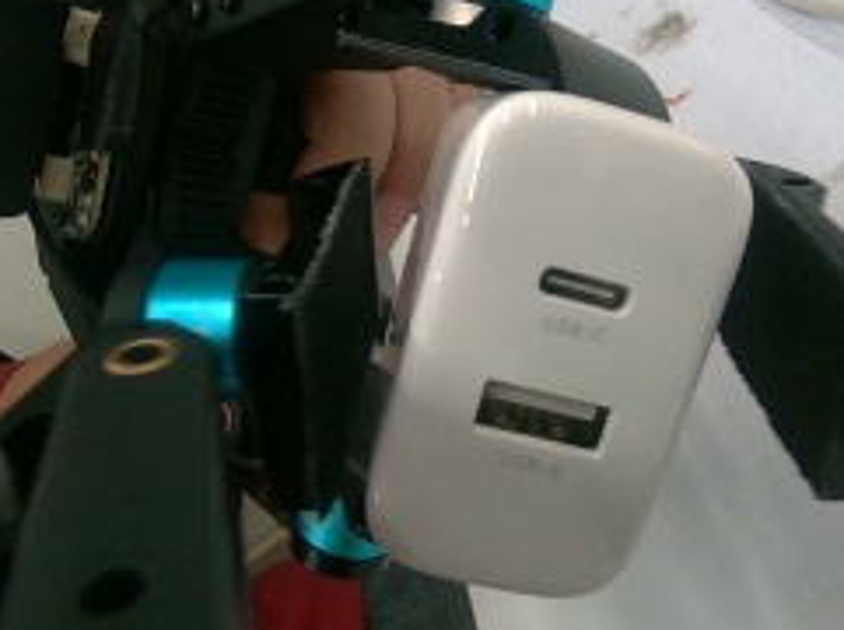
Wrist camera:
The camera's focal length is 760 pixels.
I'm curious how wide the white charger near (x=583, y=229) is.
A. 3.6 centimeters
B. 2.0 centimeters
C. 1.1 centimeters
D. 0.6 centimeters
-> A. 3.6 centimeters
